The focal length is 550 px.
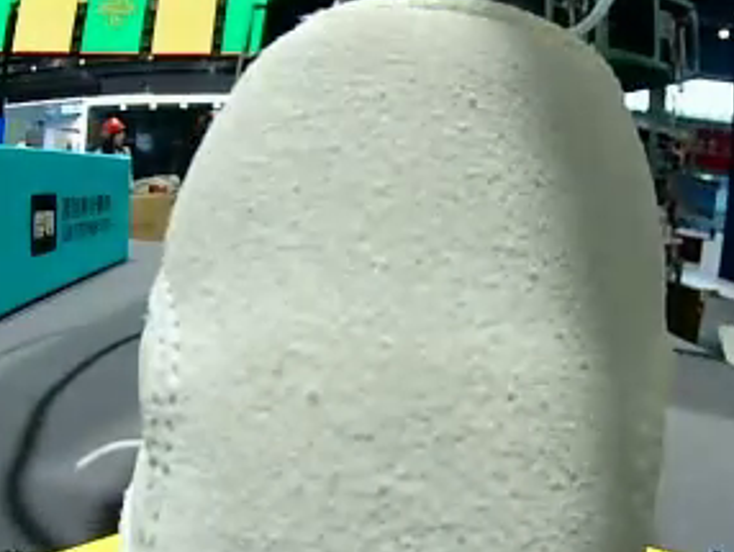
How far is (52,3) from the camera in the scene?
14.357 feet

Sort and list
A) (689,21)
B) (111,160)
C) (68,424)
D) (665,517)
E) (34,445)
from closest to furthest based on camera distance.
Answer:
1. (665,517)
2. (34,445)
3. (68,424)
4. (111,160)
5. (689,21)

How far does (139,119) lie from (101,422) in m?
5.05

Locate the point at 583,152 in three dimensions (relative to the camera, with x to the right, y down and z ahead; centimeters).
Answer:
(2.6, -1.6, 6.2)

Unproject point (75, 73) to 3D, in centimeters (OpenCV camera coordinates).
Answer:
(-288.3, -208.8, 460.0)

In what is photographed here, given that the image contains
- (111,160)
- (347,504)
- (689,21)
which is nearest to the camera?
(347,504)

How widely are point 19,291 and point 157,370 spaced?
0.44m

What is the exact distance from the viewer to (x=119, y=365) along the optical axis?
0.30 meters

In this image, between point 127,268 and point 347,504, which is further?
point 127,268

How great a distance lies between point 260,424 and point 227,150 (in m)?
0.03

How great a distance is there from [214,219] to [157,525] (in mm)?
37

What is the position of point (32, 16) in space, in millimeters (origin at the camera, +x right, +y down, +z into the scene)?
(-3382, -2732, 4302)

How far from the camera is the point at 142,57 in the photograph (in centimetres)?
474.0

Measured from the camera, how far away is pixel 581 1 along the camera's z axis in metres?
2.27

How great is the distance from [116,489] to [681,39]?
3.08 metres

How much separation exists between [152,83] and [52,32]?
1.32m

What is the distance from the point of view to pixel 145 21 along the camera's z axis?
477.0 centimetres

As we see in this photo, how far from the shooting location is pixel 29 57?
4.43 m

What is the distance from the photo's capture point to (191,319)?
2.39 inches

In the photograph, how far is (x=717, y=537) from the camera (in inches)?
5.90

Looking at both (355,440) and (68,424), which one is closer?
(355,440)

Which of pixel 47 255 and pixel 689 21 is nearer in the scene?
pixel 47 255

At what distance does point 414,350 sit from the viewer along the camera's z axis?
0.182ft
